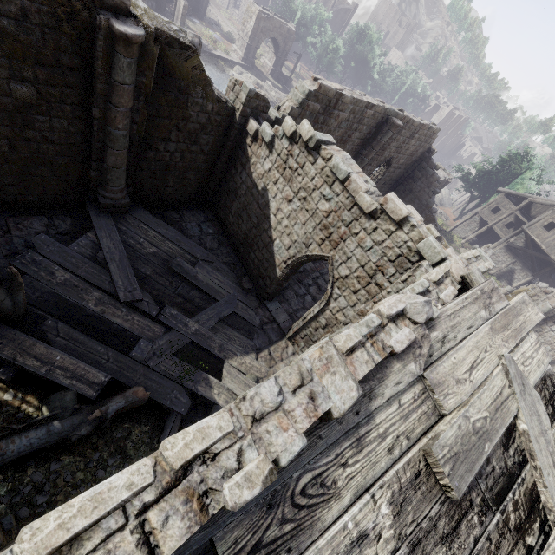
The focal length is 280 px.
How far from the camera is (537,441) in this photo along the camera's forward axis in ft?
15.1

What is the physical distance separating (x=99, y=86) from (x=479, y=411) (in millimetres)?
11094

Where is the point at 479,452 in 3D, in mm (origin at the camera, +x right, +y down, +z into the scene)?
(2919, 2519, 4000)

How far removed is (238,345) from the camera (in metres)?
10.4

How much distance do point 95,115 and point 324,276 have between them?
39.2 ft

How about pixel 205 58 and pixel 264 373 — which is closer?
pixel 264 373

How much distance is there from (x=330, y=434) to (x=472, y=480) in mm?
2141

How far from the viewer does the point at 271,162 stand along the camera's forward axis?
34.0 ft

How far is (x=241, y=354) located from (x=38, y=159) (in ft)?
29.1

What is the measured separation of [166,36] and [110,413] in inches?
391

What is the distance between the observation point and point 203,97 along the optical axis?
378 inches

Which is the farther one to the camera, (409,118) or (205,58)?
(205,58)

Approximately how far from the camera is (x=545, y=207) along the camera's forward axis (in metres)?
34.2

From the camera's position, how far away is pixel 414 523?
3.44 m

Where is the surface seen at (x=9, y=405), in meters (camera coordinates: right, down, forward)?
(-6.11, 2.92, 6.34)

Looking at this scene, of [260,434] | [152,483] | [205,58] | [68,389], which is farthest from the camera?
[205,58]

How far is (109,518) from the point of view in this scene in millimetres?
1853

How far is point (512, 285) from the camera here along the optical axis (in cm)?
3216

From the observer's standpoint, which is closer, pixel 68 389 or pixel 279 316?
pixel 68 389

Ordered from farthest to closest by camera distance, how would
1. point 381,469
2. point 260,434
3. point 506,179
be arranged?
point 506,179, point 381,469, point 260,434

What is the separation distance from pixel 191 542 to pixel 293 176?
941 centimetres

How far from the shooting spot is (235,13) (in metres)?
51.4

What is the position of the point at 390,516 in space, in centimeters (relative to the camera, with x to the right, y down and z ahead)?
(137, 289, 336)
